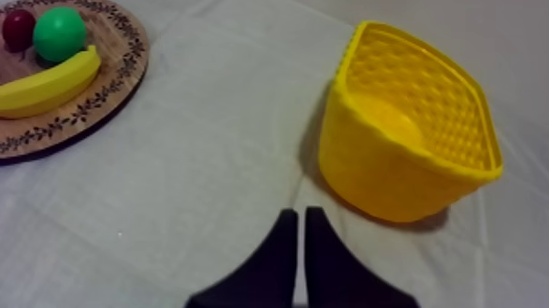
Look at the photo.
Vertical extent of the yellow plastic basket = 10.8 centimetres
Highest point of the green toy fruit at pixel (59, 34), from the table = 6.2 centimetres
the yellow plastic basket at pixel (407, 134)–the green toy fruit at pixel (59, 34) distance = 44.2 centimetres
